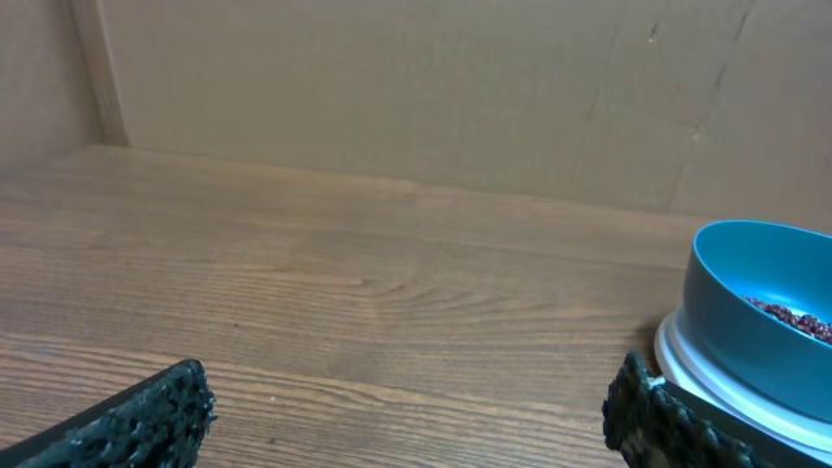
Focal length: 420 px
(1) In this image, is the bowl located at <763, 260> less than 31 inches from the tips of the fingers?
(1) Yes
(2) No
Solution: 1
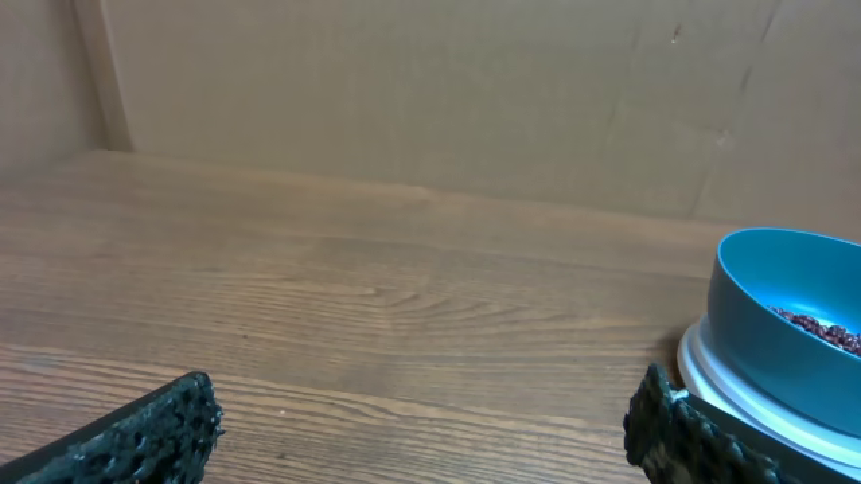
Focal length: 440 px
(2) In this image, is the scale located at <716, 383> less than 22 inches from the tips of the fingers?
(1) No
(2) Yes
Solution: 2
